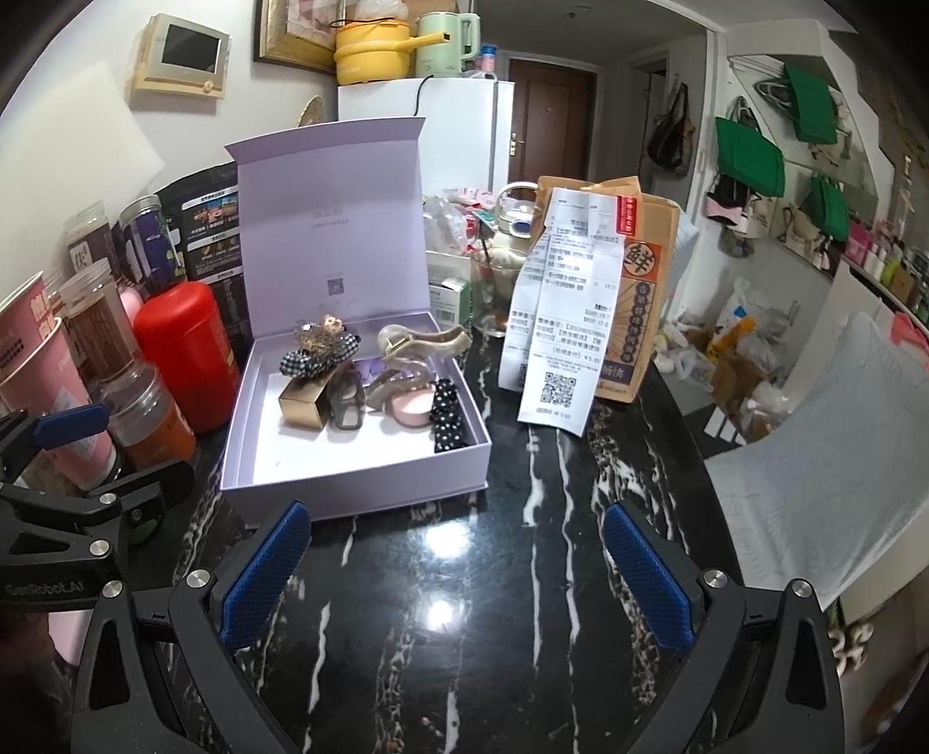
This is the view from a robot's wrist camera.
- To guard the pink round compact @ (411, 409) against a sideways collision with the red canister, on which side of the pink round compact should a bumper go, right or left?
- left
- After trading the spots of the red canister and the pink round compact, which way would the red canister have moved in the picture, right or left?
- right
